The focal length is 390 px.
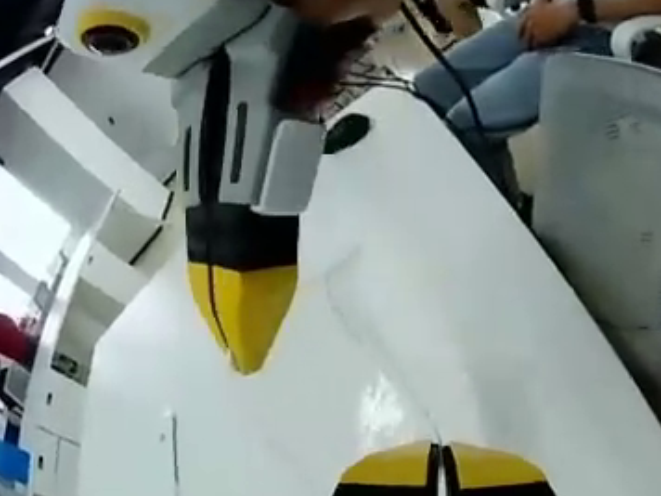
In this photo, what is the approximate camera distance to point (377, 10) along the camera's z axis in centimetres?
15.8

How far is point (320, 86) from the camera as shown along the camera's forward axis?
0.431 ft

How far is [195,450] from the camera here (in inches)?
19.43

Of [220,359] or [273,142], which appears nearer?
[273,142]

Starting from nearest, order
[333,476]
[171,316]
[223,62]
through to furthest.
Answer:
[223,62] → [333,476] → [171,316]

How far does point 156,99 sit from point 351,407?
499.8 centimetres

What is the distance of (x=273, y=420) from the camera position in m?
0.423

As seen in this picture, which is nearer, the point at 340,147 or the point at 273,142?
the point at 273,142

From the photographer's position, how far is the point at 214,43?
128 millimetres

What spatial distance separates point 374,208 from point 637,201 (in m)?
0.340

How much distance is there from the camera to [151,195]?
4.308 metres

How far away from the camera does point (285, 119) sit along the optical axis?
0.122 m

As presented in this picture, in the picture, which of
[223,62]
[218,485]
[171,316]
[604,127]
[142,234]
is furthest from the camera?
[142,234]

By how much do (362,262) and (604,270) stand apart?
273 mm

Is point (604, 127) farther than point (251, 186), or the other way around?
point (604, 127)

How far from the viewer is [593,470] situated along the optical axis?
191 millimetres

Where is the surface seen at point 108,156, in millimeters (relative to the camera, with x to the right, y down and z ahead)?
(-2676, -1034, 4002)

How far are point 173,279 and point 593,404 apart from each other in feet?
2.816

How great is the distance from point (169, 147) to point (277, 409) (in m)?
5.018

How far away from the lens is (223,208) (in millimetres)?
141

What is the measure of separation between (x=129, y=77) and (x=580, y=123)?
5179 mm

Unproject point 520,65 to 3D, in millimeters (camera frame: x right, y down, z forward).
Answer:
(390, -406, 716)

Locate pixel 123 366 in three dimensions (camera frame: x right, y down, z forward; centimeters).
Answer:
(-53.4, 27.8, 85.1)
